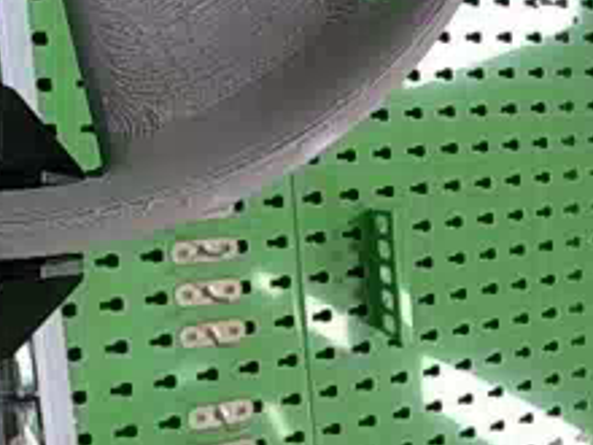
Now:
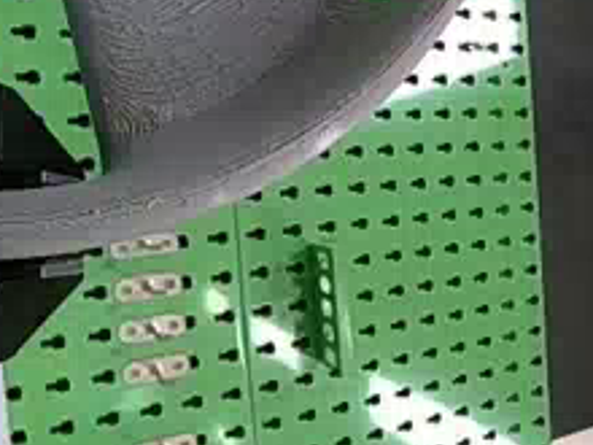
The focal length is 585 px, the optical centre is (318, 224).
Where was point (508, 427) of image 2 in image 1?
[573, 403]
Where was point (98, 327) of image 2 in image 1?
[155, 290]
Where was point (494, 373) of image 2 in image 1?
[559, 347]
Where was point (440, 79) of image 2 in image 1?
[504, 36]
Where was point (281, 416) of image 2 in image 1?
[338, 385]
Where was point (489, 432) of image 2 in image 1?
[553, 408]
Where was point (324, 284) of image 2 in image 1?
[383, 250]
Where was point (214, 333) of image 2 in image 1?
[269, 298]
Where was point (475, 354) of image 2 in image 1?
[540, 327]
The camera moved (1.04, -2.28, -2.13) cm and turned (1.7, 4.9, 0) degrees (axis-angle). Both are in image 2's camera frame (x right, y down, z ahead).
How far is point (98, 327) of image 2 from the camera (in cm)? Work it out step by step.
Same point in image 1: (155, 290)
Lens distortion: small
Corrected for the turn = (155, 290) rotated by (-1.7, -4.9, 0) degrees = (99, 310)
Shift in y = 310 - 327 = -17 px
Pixels from centre = 310 - 224 = 86 px
Depth = (focal length * move down - pixels from centre * move ahead) / shift = (585 * (-2.28) - 86 * (-2.13)) / (-17) = (-1333.8 - (-183.18)) / (-17) = -1150.62 / (-17) = 67.7 cm
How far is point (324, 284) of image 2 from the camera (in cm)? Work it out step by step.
Same point in image 1: (383, 250)
Lens distortion: small
Corrected for the turn = (383, 250) rotated by (-1.7, -4.9, 0) degrees = (333, 267)
Shift in y = 267 - 284 = -17 px
Pixels from centre = 267 - 224 = 43 px
Depth = (focal length * move down - pixels from centre * move ahead) / shift = (585 * (-2.28) - 43 * (-2.13)) / (-17) = (-1333.8 - (-91.59)) / (-17) = -1242.21 / (-17) = 73.1 cm
